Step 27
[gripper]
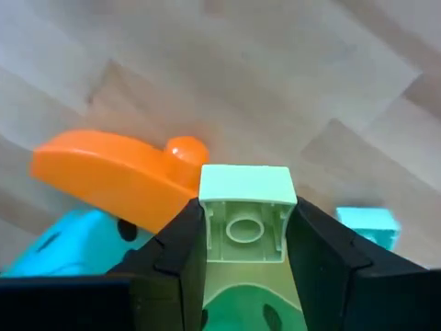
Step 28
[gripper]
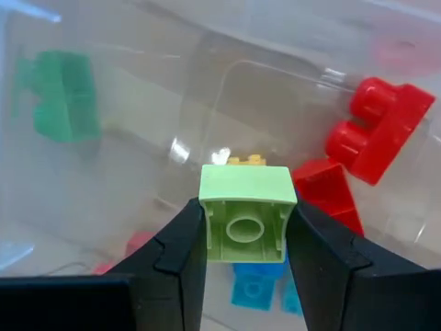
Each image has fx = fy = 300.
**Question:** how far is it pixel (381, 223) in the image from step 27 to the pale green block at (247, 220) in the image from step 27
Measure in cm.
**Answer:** 10.9 cm

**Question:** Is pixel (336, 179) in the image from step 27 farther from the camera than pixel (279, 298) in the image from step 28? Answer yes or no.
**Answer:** No

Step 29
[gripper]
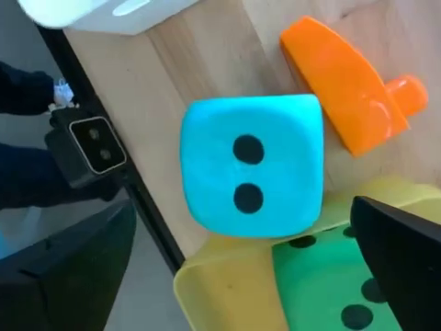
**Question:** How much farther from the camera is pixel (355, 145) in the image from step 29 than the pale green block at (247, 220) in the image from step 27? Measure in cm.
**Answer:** 8.7 cm

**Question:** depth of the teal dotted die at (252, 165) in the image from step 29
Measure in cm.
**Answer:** 16.3 cm

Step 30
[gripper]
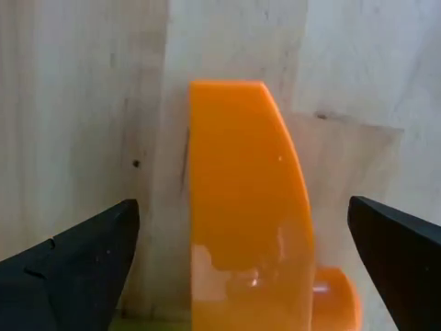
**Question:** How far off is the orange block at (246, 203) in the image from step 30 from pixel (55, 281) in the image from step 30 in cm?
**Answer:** 4.8 cm

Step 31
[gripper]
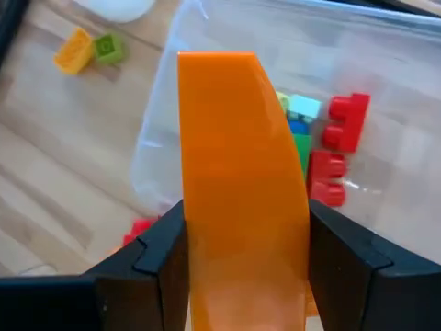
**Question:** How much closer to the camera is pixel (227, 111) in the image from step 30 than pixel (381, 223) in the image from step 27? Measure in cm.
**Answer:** 9.6 cm

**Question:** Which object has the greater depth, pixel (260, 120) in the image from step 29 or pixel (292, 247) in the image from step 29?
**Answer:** Pixel (292, 247) in the image from step 29

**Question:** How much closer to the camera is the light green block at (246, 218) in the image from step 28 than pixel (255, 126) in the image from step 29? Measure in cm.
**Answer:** 5.5 cm

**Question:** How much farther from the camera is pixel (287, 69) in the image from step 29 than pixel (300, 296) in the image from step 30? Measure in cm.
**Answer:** 13.0 cm

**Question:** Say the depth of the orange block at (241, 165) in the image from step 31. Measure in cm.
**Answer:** 8.5 cm

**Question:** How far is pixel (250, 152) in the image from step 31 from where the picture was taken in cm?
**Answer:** 8.4 cm

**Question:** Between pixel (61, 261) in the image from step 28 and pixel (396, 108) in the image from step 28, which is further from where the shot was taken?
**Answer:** Pixel (61, 261) in the image from step 28

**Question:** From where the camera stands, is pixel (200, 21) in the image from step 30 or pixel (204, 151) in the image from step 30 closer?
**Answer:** Pixel (204, 151) in the image from step 30

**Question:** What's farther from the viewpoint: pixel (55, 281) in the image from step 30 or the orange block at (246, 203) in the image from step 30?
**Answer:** The orange block at (246, 203) in the image from step 30

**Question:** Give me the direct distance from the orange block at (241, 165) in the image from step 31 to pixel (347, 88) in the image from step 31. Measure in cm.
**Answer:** 31.7 cm

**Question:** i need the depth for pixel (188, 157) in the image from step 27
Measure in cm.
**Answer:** 16.7 cm

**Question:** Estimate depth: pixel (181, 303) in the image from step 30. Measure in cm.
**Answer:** 12.6 cm

